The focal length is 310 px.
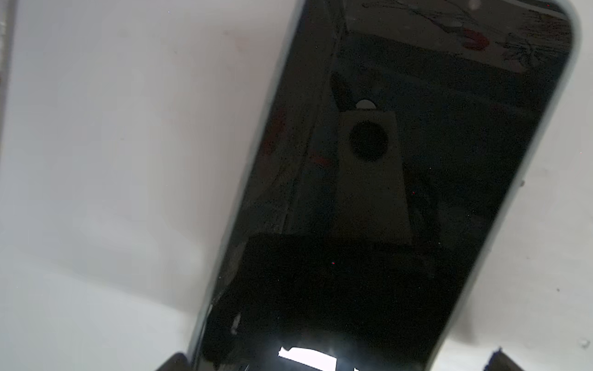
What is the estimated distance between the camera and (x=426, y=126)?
89 mm

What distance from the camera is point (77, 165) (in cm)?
11.9

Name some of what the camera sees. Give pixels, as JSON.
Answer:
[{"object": "phone", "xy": [374, 183]}]

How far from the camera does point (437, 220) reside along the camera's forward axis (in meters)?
0.091

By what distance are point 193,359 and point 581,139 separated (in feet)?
0.466

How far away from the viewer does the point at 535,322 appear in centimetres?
9.2

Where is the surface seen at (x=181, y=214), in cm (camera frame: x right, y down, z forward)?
(-3.9, 0.9, 11.3)

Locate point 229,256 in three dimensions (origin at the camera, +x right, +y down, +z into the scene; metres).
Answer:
(-0.022, 0.022, 0.108)

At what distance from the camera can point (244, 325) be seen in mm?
107

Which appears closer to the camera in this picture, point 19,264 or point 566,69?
point 566,69

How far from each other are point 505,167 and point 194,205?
0.100 metres

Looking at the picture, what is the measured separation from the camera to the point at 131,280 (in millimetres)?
120

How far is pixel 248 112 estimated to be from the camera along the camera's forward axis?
104mm

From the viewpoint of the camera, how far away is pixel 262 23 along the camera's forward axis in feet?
0.326

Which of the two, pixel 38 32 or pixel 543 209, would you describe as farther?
pixel 38 32

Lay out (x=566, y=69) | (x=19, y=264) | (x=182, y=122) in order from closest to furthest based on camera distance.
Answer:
(x=566, y=69) < (x=182, y=122) < (x=19, y=264)

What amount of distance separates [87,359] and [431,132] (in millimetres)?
146
